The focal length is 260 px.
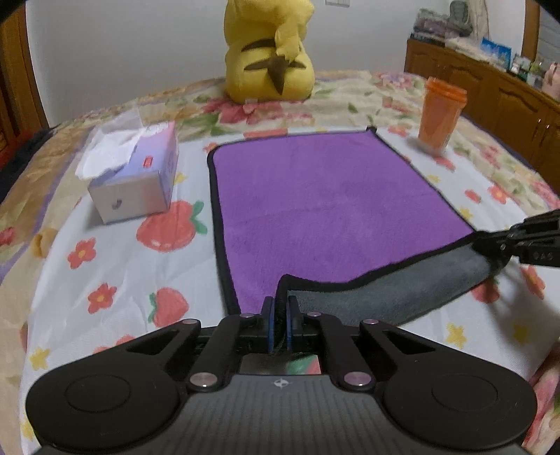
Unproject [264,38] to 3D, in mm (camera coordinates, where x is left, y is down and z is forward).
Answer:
(44, -498, 490)

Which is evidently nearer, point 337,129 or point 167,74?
point 337,129

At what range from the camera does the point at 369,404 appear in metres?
0.049

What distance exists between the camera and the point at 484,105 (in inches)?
38.85

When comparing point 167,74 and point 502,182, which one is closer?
point 502,182

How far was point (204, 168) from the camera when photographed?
1.131ft

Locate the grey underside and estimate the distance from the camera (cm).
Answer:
(392, 294), 19.4 cm

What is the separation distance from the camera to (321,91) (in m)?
0.688

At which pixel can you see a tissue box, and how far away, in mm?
[137,175], 239 mm

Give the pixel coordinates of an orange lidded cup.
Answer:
(441, 112)

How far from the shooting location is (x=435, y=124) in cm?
37.0

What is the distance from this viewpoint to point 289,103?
587 millimetres

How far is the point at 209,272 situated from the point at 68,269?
17.4cm

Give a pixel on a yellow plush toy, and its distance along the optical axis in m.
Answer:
(270, 53), 0.503 m

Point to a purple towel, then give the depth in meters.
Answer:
(326, 196), 0.297 meters

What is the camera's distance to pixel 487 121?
1.015 meters

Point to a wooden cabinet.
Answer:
(490,84)

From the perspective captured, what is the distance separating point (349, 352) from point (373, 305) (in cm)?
12.4

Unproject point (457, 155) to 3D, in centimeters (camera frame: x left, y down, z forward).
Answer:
(-36.0, -17.9, 42.7)

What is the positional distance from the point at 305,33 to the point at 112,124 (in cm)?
60.3

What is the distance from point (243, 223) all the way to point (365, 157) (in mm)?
227

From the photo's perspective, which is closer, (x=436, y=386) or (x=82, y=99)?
(x=436, y=386)

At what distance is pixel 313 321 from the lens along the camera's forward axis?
0.104 metres
